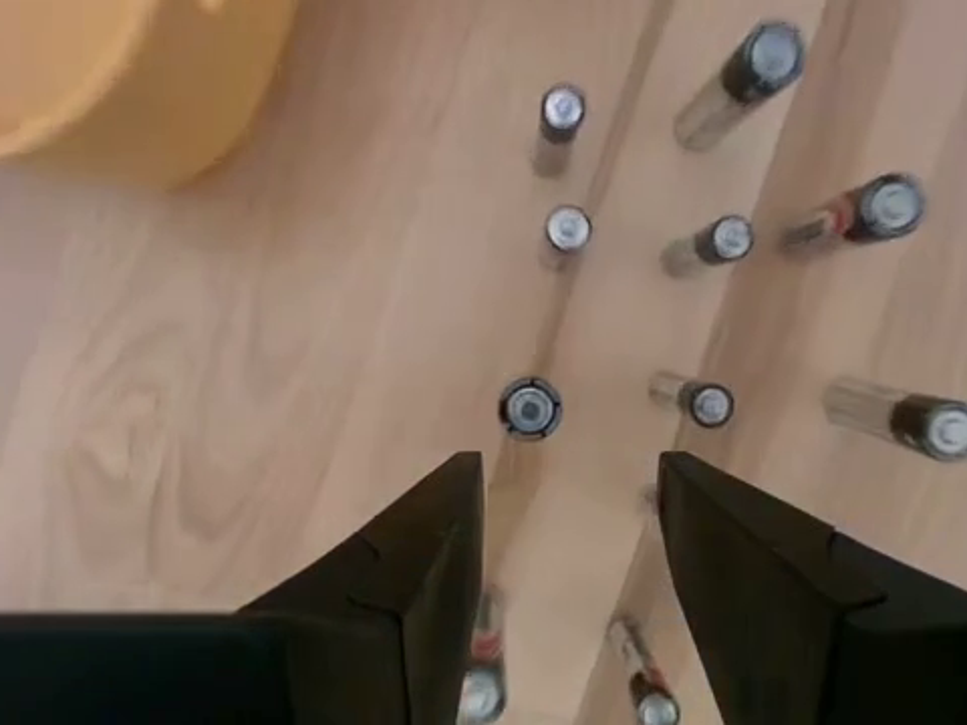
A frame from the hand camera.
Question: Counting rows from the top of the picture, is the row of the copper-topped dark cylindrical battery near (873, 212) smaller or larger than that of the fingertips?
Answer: Smaller.

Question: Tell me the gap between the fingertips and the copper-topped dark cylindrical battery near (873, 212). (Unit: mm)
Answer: Roughly 90 mm.

